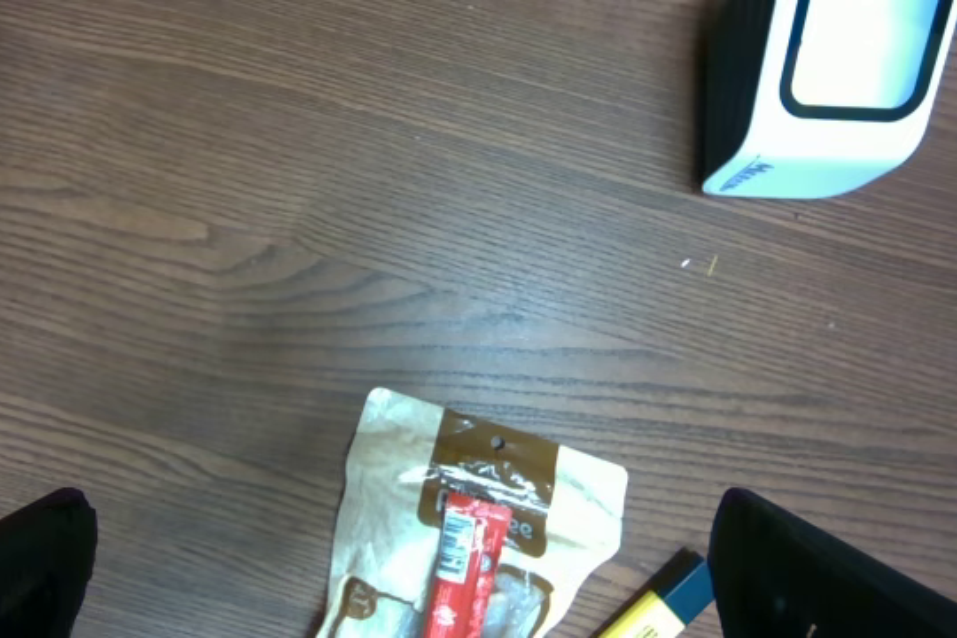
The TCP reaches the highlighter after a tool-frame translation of 15.0 centimeters right, 20.5 centimeters down and 14.2 centimeters forward.
